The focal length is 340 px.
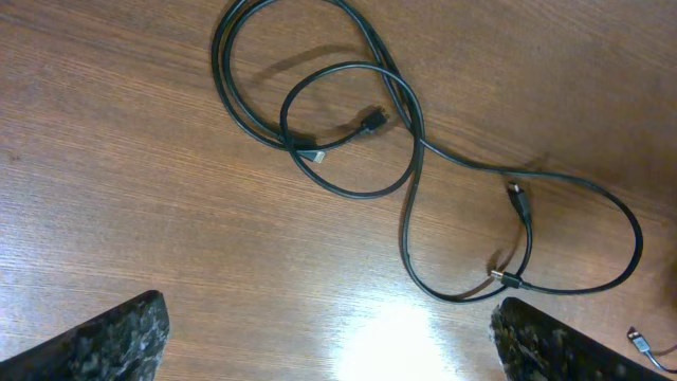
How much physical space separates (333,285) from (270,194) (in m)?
0.112

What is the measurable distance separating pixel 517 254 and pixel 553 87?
19.2 cm

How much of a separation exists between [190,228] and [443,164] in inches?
9.96

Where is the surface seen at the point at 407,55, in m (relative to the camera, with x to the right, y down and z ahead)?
(0.066, -0.130, 0.329)

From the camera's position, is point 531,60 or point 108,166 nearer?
point 108,166

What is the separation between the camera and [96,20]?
0.859 feet

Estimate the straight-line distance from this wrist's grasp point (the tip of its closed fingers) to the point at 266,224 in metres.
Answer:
0.234

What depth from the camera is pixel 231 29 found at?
286 mm

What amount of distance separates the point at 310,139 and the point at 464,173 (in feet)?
0.555

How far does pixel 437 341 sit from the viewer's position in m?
0.389

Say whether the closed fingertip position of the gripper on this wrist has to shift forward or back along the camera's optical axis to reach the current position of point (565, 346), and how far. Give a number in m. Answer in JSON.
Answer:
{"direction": "back", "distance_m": 0.025}

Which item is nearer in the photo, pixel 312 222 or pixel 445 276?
pixel 312 222

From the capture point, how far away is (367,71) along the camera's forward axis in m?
0.322

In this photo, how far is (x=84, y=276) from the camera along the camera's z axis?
287 mm

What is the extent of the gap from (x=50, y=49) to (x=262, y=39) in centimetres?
15.9

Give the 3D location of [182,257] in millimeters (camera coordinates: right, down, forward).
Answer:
(-140, 59, 305)

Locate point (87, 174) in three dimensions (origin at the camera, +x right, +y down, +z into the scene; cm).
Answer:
(-20.4, -1.4, 27.6)

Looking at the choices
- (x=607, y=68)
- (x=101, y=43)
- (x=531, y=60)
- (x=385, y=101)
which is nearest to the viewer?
(x=101, y=43)

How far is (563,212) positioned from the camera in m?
0.407

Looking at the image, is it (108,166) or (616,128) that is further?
(616,128)

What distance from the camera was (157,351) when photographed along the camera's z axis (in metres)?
0.090

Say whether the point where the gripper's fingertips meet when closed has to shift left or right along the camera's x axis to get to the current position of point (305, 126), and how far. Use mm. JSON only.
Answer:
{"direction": "left", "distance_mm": 30}

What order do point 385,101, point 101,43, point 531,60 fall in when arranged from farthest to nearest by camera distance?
point 531,60, point 385,101, point 101,43

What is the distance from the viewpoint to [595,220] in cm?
42.2

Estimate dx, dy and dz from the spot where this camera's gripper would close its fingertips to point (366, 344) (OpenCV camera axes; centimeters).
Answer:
(3.0, 13.0, 27.1)

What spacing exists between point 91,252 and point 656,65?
636 mm

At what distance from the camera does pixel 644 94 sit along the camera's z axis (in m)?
0.412
